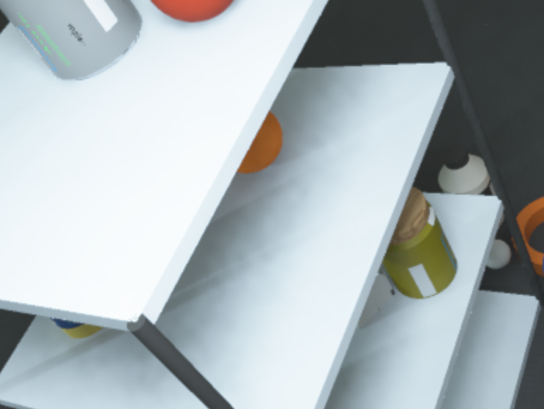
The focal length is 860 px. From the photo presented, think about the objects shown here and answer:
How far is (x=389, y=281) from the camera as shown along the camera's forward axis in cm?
83.2

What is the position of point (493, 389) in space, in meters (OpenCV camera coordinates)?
(0.238, 0.199, 0.910)

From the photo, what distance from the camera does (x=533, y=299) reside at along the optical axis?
0.959 m

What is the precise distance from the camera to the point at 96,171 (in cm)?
51.3

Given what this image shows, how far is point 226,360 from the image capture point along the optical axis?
61.7 centimetres

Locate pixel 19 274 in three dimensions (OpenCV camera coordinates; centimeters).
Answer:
(-14.0, 3.9, 48.1)

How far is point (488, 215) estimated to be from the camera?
831mm

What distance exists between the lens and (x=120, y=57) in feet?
1.903

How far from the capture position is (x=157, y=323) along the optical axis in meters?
0.671

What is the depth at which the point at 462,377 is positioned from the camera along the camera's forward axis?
3.071 feet

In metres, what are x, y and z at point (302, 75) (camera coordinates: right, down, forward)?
(0.028, -0.120, 0.797)

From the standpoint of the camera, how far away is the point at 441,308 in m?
0.786
